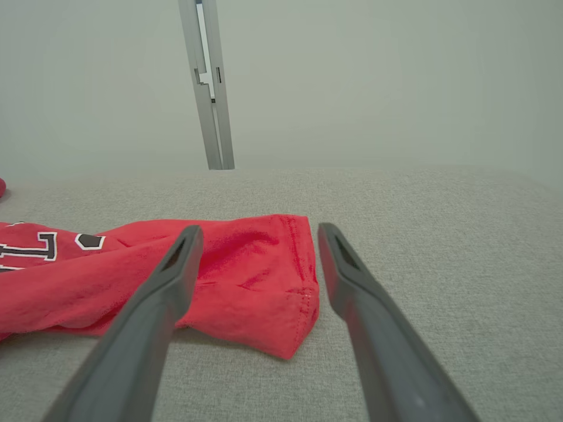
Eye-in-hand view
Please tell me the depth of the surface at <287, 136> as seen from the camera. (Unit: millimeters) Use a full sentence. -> Measured from the camera, the surface at <287, 136> is 759 millimeters away.
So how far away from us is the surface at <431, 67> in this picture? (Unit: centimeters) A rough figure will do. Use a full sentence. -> The range from the camera to the surface at <431, 67> is 68 centimeters.
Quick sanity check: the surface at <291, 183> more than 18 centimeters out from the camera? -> Yes
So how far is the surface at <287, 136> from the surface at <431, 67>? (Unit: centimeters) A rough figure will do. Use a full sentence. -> The surface at <431, 67> lies at a distance from the surface at <287, 136> of about 35 centimeters.
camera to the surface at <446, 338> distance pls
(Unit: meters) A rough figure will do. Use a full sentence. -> From the lens, the surface at <446, 338> is about 0.22 meters away.
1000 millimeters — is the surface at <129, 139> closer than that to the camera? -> Yes
